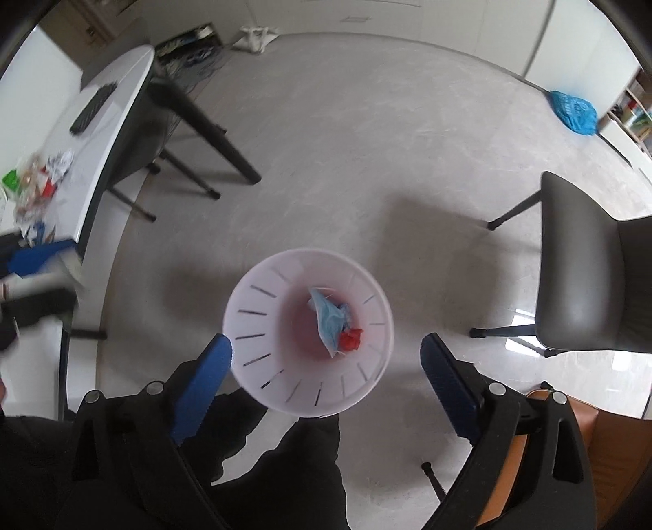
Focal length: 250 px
Query: I want to know how far the white slotted bin is from the camera. Use m. (Use "null" if it's out of view.)
Result: The camera is 0.458 m from the white slotted bin.
Query: Find a pale blue wad and give the pixel. (Use "null" if it's out of view.)
Result: (328, 322)
Query: What's the depth to the spot at (273, 220) (m)?
Result: The camera is 0.963 m from the spot at (273, 220).
Query: What depth does the camera see the small red wad at (m)? (Use "null" if it's out of view.)
Result: About 0.496 m from the camera.
